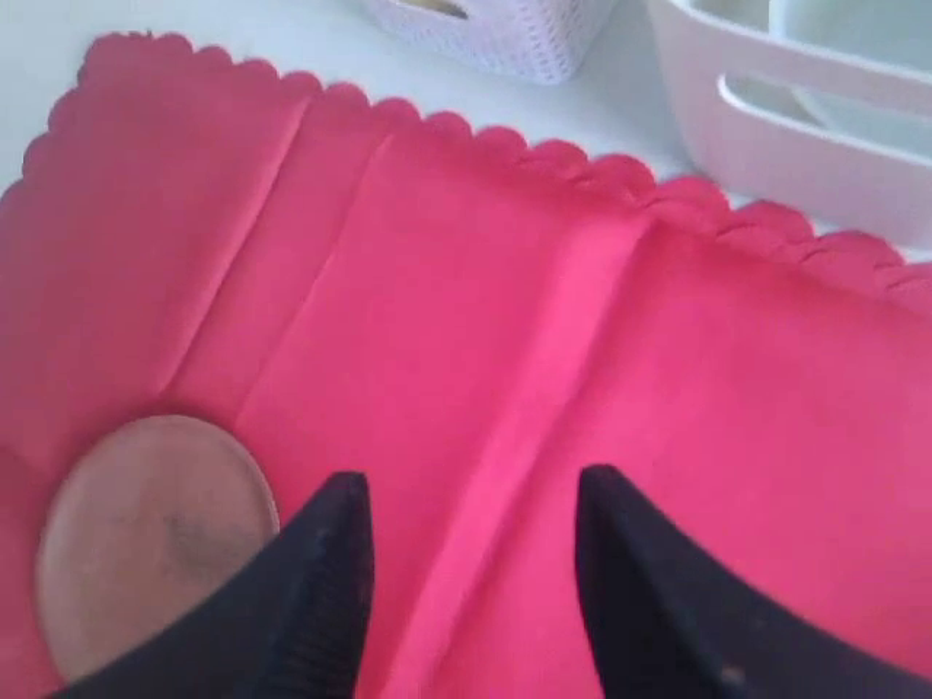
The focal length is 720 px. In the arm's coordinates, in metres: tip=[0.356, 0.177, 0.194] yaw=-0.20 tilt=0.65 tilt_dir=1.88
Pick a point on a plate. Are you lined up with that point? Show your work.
Plate: pixel (144, 532)
Going straight down, the gripper lands at: (623, 490)
Gap right in the picture ≈ -0.247 m
Gap up in the picture ≈ -0.028 m
Picture right, in the arm's axes = (cos(yaw), sin(yaw)) = (cos(-0.20), sin(-0.20)) = (0.980, -0.199)
Picture up, in the arm's axes = (-sin(yaw), cos(yaw)) = (0.199, 0.980)
Move = gap right × picture right + gap up × picture up = -0.247 × (0.980, -0.199) + (-0.028) × (0.199, 0.980) = (-0.248, 0.022) m
New position = tip + move = (0.356, 0.177) + (-0.248, 0.022) = (0.108, 0.199) m
Distance to move = √((-0.248)² + 0.022²) = 0.249 m
Lined up (within 0.02 m)? 0.249 ≥ 0.02, so no
